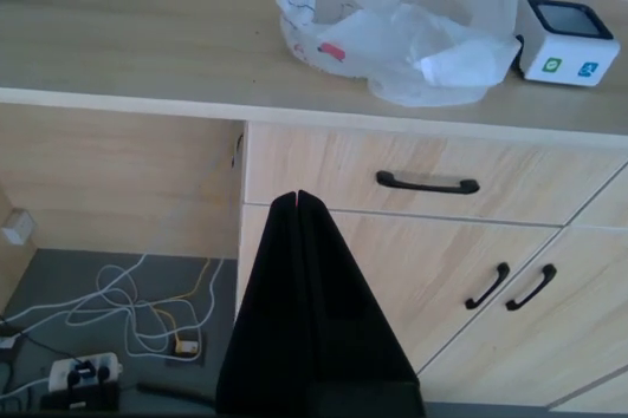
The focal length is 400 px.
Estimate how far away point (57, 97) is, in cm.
39.7
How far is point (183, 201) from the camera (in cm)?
117.2
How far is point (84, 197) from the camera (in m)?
1.158
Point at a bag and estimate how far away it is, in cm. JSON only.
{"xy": [431, 49], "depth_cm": 32.3}
